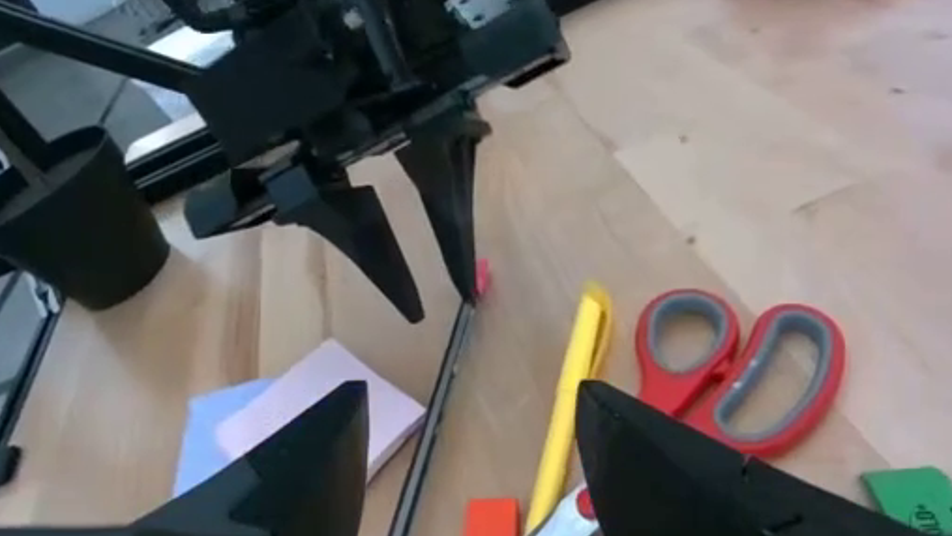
With respect to the fingers, the red block eraser seen at <491, 514> is located on the right.
The approach depth from the fingertips to the red block eraser seen at <491, 514> is about 8.9 centimeters.
In the camera picture, the jaws need to travel toward the red block eraser seen at <491, 514> by going down.
